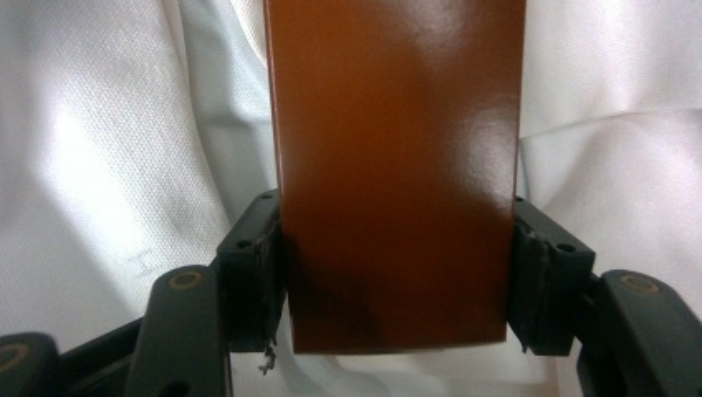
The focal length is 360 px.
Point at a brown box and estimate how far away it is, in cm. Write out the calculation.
Position in the image: (398, 166)
Endpoints: (278, 176), (514, 176)
Span in the image = 514 - 278 = 236 px
Real span: about 4.8 cm
Depth = focal length * real span / span in the image = 360 * 4.8 / 236 = 7.3 cm
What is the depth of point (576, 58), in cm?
12.1
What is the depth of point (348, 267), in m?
0.078
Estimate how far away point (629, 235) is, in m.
0.132
